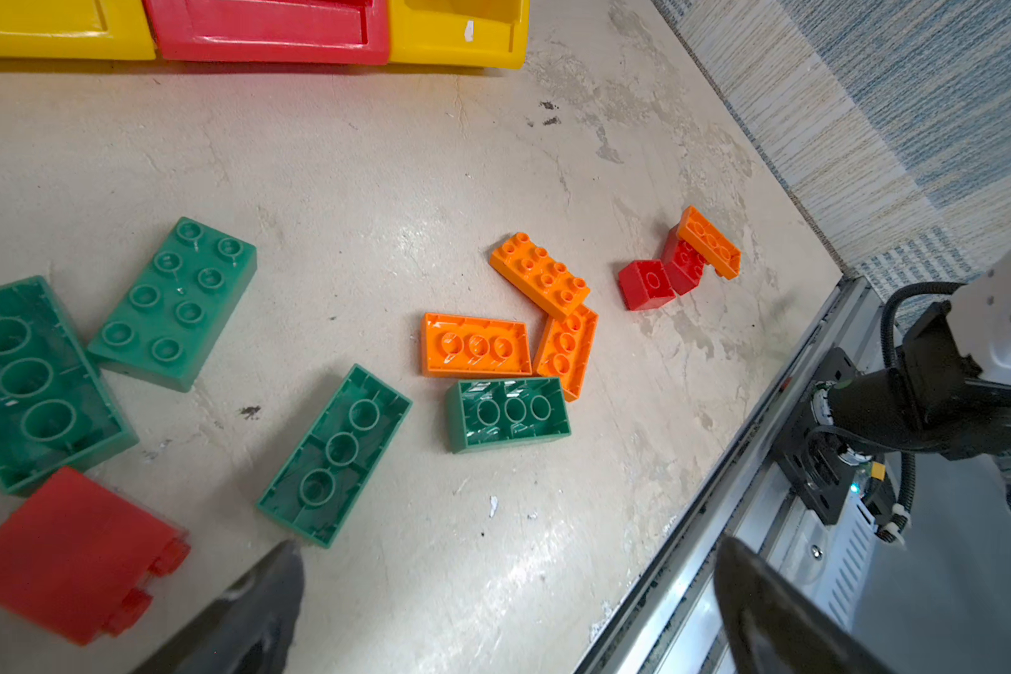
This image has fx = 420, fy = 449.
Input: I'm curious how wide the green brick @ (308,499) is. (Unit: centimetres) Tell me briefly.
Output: In reality, the green brick @ (308,499) is 3.2 cm wide.
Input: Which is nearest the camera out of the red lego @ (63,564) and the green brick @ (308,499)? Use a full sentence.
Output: Of the two, the red lego @ (63,564) and the green brick @ (308,499), the one nearest the camera is the red lego.
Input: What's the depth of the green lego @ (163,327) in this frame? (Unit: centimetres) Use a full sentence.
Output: The distance between the lens and the green lego @ (163,327) is 16.6 cm.
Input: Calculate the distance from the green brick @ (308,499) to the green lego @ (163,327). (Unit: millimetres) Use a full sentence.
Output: The Euclidean distance from the green brick @ (308,499) to the green lego @ (163,327) measures 86 mm.
